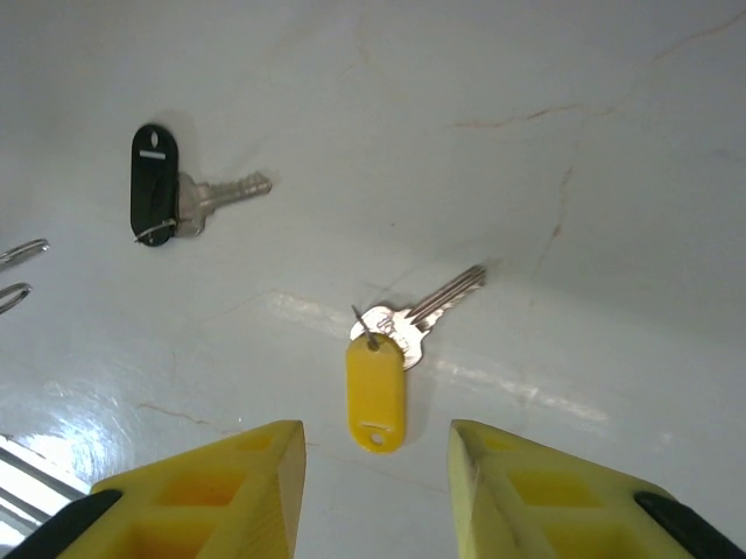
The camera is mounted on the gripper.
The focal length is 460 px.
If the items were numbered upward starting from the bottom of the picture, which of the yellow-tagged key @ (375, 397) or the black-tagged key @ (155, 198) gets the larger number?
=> the black-tagged key
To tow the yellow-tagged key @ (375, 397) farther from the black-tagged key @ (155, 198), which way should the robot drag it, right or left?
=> right
